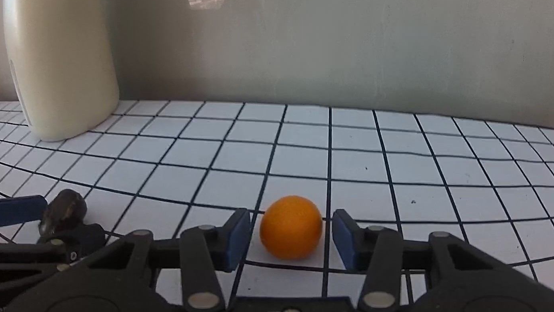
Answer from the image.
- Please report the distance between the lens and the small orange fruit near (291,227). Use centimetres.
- About 14.6 cm.
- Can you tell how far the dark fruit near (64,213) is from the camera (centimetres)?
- About 14.1 cm.
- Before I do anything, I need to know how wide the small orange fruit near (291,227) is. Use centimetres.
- About 3.3 cm.
